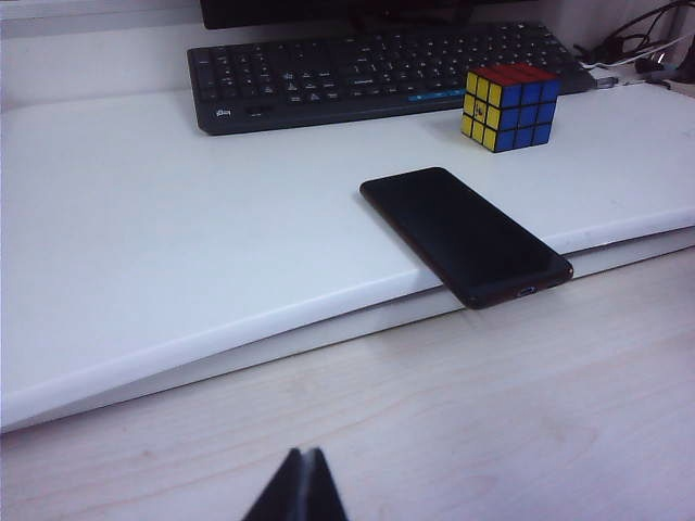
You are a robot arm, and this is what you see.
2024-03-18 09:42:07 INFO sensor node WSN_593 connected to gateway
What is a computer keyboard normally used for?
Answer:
It is used for typing text and commands into a computer.
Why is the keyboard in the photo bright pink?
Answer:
It isn't pink; it's black.
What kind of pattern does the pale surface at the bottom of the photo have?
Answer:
Wood grain
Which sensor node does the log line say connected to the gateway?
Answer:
WSN_593
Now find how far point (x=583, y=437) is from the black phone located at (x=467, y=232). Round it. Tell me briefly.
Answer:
Roughly 13 centimeters in a straight line.
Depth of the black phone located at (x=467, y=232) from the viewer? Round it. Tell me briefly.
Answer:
I'd estimate 32 centimeters.
